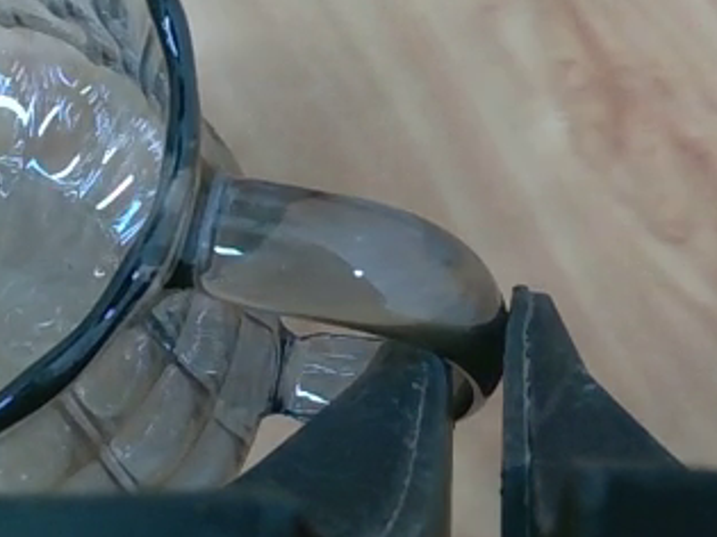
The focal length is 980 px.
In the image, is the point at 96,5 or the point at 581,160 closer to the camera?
the point at 96,5

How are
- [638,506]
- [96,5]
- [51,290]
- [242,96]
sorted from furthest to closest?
[242,96], [51,290], [96,5], [638,506]

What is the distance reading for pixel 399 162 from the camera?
20.1cm

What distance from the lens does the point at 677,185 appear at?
20.4cm

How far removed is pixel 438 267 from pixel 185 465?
5.1cm

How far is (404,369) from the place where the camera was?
109 mm

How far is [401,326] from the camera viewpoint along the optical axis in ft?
0.372

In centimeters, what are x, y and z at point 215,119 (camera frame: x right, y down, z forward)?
(-2.8, -3.0, 20.0)

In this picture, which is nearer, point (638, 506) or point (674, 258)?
point (638, 506)

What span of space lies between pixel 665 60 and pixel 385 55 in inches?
2.40

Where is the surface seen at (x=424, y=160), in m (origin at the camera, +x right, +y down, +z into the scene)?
(0.014, -0.023, 0.202)

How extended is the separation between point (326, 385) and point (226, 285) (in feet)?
0.090

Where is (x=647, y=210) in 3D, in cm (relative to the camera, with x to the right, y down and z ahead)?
(6.2, -1.2, 20.4)

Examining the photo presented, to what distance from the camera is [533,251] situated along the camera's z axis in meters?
0.203

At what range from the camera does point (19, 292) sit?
173mm

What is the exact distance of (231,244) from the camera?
0.366 ft

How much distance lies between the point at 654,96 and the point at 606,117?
1.2 centimetres

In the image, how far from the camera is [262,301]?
0.112m

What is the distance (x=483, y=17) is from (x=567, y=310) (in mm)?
65

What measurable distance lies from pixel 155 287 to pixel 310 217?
1.9cm

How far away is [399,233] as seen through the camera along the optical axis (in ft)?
0.375

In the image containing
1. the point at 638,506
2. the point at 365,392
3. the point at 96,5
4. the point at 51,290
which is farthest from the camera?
the point at 51,290
